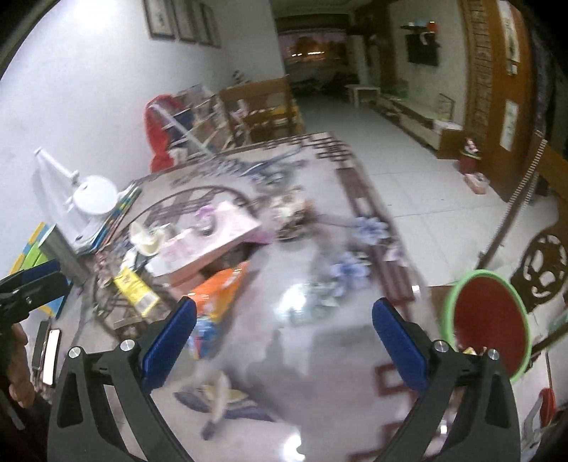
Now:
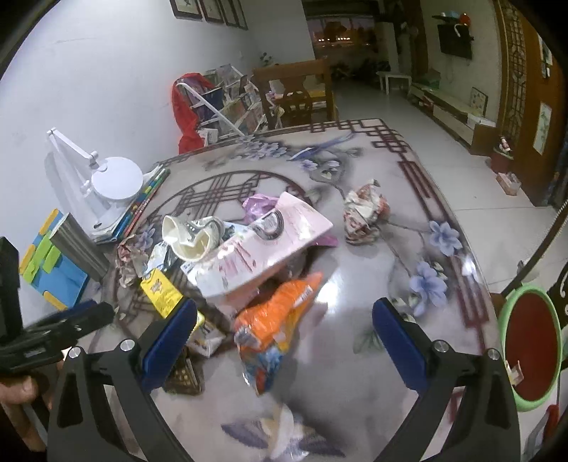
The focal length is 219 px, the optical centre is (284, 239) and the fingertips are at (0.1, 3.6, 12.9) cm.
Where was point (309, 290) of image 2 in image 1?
[236, 275]
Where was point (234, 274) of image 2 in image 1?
[175, 260]
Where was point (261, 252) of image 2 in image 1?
[196, 245]
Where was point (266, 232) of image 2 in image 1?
[201, 230]
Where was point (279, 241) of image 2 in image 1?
[211, 237]
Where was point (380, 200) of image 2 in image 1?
[304, 202]
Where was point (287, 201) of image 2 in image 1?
[224, 208]
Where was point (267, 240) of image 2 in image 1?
[202, 236]
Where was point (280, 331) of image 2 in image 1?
[208, 303]
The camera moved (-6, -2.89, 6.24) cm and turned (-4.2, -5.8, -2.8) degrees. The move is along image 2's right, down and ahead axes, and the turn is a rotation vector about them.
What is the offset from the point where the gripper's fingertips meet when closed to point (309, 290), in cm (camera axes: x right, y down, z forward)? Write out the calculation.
In image 1: (236, 275)
Lens distortion: small
Without the rotation = (236, 275) rotated by (4.2, 5.8, 2.8) degrees = (258, 256)
Disparity in x = 258 - 309 = -51 px
Pixels from centre = 258 - 284 = -26 px
Depth = (focal length * move right - pixels from centre * move ahead) / disparity = (219 * (-6) - (-26) * 6.24) / (-51) = (-1314 - (-162.24)) / (-51) = -1151.76 / (-51) = 22.6 cm
Right of the camera ≈ 2.7 cm
Down from the camera ≈ 5.4 cm
Offset = (right, down, depth) - fingertips = (2.7, 5.4, 22.6) - (0.1, 3.6, 12.9) = (2.6, 1.8, 9.7) cm
Would the fingertips close on that exact spot? no
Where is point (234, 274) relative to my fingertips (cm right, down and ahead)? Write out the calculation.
In image 1: (175, 260)
Lens distortion: small
Without the rotation = (175, 260) rotated by (4.2, 5.8, 2.8) degrees = (201, 239)
Disparity in y = 239 - 274 = -35 px
Pixels from centre = 239 - 239 = 0 px
Depth = (focal length * move down - pixels from centre * move ahead) / disparity = (219 * (-2.89) - 0 * 6.24) / (-35) = (-632.91 - 0) / (-35) = -632.91 / (-35) = 18.1 cm
Right of the camera = (x - centre x) * depth / focal length = (234 - 284) * 18.1 / 219 = -4.1 cm
Down from the camera = (y - centre y) * depth / focal length = (274 - 239) * 18.1 / 219 = 2.9 cm
Offset = (right, down, depth) - fingertips = (-4.1, 2.9, 18.1) - (0.1, 3.6, 12.9) = (-4.2, -0.7, 5.2) cm
Would the fingertips close on that exact spot? no
